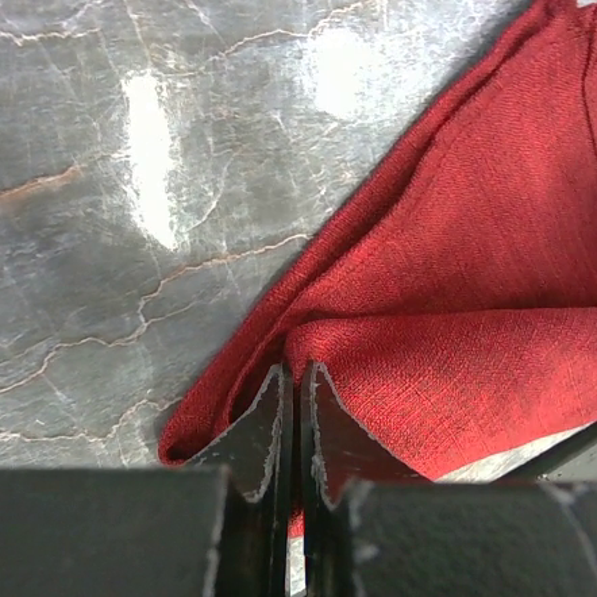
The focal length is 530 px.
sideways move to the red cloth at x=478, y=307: right 6.7 centimeters
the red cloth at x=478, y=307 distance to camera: 19.8 centimeters
